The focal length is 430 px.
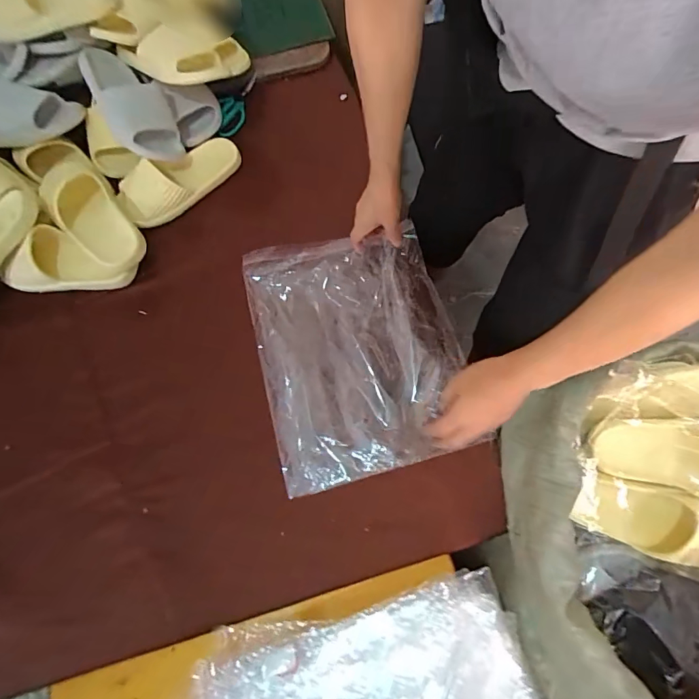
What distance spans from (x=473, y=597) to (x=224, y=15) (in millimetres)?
1196

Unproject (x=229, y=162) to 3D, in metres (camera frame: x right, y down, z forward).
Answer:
(-0.235, -0.366, 0.835)

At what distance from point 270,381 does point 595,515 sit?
49.7cm

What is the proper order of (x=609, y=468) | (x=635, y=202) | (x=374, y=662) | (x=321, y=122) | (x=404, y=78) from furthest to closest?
(x=321, y=122), (x=609, y=468), (x=374, y=662), (x=404, y=78), (x=635, y=202)

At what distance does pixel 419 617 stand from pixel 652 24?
57.2 cm

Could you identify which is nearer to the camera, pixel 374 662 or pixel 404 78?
pixel 404 78

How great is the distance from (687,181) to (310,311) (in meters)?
0.473

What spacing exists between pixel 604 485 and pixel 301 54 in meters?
0.989

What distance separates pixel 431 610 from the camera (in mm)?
511

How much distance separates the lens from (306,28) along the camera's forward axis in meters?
1.044

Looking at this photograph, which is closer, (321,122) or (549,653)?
(549,653)

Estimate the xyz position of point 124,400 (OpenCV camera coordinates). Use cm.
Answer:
(-37.7, 8.6, 71.2)

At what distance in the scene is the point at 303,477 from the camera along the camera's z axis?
618mm

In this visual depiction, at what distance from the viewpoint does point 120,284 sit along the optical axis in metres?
0.751

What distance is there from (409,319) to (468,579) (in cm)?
36.2

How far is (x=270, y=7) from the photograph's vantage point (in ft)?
3.310

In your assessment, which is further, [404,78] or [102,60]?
[102,60]

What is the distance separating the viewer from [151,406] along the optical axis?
0.759 metres

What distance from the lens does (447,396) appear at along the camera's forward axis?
1.689 ft

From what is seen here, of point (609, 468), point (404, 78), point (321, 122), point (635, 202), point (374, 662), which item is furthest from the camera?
point (321, 122)

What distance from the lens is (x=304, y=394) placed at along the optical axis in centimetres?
64.2

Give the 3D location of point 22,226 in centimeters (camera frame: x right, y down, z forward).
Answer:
(-56.3, -21.3, 73.5)

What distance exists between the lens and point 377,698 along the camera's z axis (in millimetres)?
477
